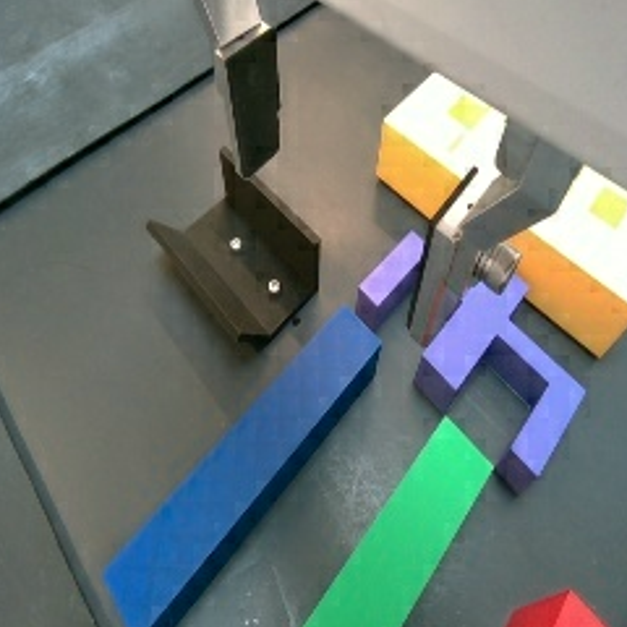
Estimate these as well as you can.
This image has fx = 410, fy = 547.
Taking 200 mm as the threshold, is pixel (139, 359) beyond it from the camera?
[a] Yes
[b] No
a

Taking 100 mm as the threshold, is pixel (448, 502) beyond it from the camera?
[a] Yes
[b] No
a

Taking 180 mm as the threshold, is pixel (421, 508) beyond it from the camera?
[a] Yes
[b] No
a

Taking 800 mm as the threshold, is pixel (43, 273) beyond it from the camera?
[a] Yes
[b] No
b

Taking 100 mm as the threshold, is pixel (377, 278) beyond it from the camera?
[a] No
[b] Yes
b

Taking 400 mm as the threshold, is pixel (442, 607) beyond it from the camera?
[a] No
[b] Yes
a

